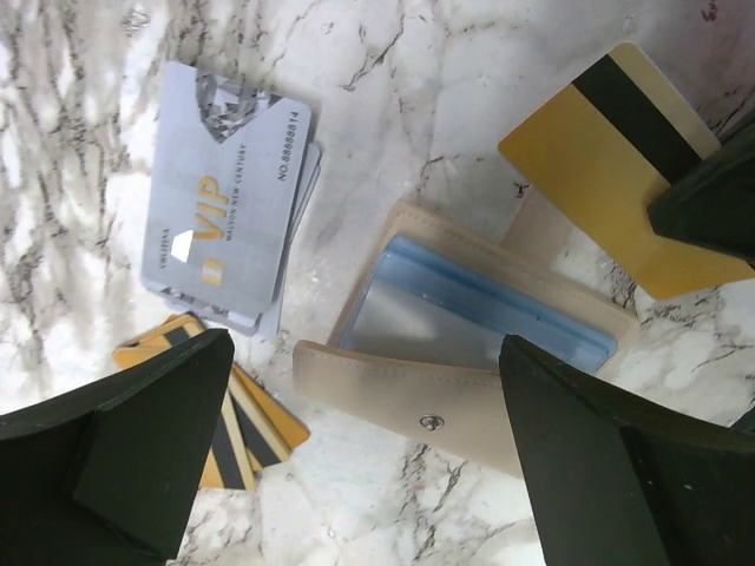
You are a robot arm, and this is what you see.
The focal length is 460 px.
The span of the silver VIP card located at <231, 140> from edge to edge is 5.6 cm.
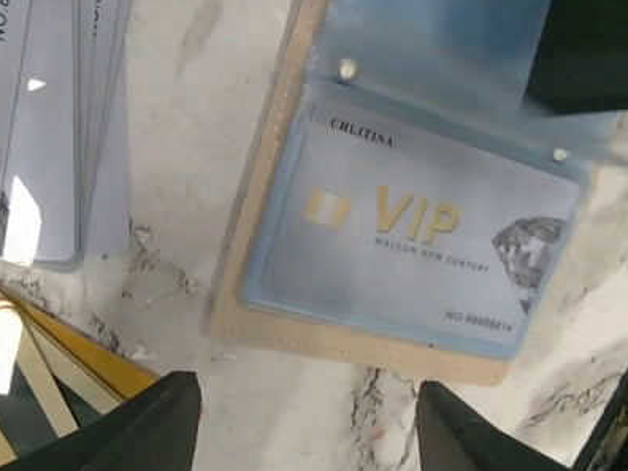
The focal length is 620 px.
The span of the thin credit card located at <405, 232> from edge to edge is 5.8 cm.
